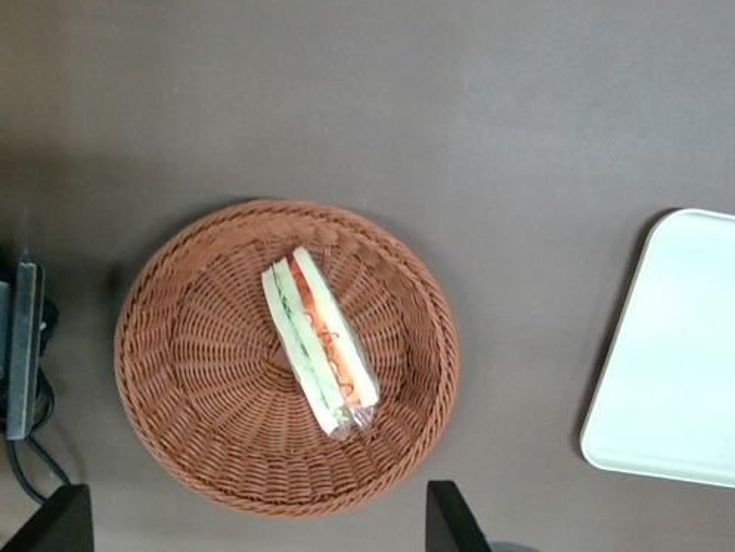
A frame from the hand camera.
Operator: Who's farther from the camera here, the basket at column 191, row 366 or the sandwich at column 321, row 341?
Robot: Of the basket at column 191, row 366 and the sandwich at column 321, row 341, the more remote from the camera is the basket.
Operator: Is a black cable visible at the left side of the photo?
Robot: Yes, it is.
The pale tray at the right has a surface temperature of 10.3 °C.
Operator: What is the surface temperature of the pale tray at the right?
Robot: The pale tray's surface temperature is 10.3 °C.
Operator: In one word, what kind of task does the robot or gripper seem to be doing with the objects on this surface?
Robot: Sorting
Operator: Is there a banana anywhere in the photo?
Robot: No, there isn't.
